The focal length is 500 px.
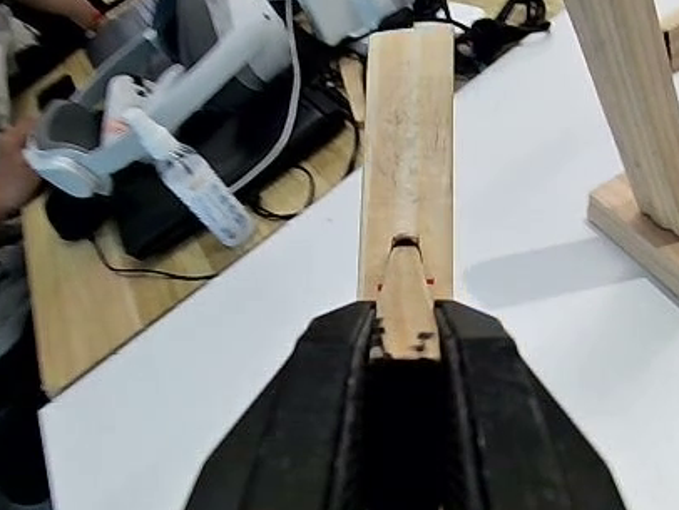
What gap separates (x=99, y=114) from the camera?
2.162 ft

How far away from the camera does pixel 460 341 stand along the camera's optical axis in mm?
75

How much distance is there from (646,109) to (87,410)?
458 millimetres

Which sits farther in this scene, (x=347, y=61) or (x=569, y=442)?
(x=347, y=61)

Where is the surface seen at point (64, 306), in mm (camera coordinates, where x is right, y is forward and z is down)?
(-284, 572, 57)

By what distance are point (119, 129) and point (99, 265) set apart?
0.497 ft

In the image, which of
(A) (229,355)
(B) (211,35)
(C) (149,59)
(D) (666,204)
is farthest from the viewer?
(C) (149,59)

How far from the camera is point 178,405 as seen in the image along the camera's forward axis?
15.94 inches

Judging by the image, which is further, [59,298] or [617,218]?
[59,298]

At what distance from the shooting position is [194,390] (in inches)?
16.07

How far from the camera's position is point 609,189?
0.32 meters

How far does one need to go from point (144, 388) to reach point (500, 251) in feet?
1.01

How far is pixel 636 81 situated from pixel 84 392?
18.40 inches

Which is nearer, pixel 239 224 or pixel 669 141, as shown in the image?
pixel 669 141

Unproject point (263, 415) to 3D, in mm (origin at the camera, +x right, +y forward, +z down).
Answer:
(-10, 66, 21)

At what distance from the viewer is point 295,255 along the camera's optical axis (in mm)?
457

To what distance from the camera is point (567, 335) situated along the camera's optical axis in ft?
0.98

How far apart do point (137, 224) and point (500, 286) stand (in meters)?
0.39

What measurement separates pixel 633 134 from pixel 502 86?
255 millimetres

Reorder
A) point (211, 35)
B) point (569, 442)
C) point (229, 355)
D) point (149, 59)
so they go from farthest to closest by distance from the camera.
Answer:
1. point (149, 59)
2. point (211, 35)
3. point (229, 355)
4. point (569, 442)

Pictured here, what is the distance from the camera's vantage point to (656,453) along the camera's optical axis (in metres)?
0.24

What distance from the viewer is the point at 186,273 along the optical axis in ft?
1.70

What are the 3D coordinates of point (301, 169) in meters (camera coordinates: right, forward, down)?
(-0.037, 0.546, -0.088)
